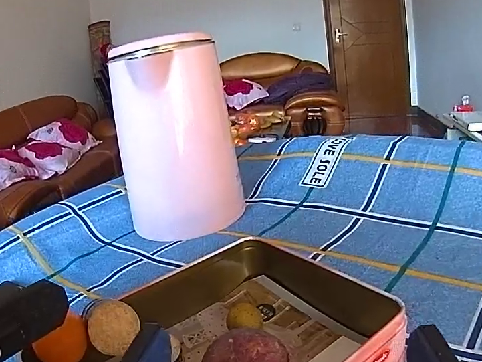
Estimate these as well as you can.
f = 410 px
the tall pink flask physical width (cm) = 12.2
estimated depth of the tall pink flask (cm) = 39.2
